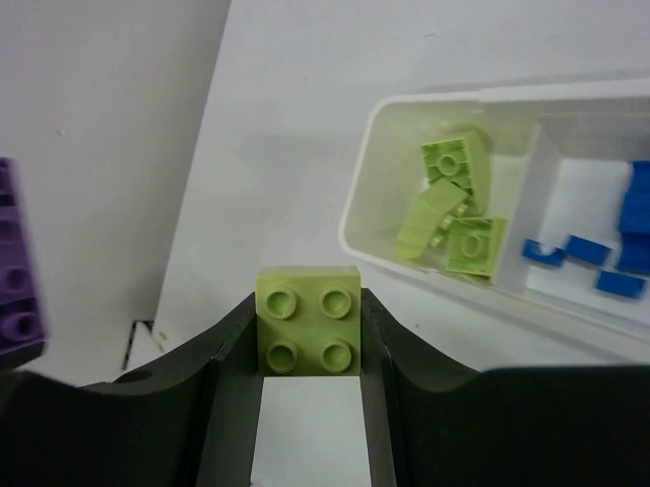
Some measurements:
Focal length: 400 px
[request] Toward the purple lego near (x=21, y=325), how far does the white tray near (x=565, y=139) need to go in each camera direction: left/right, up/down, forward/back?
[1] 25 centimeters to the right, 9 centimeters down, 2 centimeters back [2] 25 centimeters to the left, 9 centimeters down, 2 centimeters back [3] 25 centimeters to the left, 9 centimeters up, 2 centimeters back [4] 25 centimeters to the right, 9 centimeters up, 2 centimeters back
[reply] [2]
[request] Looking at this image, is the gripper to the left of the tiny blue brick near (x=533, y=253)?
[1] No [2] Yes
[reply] [2]
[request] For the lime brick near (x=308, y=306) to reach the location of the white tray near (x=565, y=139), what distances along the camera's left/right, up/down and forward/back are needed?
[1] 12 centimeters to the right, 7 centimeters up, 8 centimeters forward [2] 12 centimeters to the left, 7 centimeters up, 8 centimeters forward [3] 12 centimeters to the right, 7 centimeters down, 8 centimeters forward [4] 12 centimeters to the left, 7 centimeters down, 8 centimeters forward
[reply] [1]
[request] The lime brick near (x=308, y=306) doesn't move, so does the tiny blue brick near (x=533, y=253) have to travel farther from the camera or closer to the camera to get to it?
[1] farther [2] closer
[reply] [2]
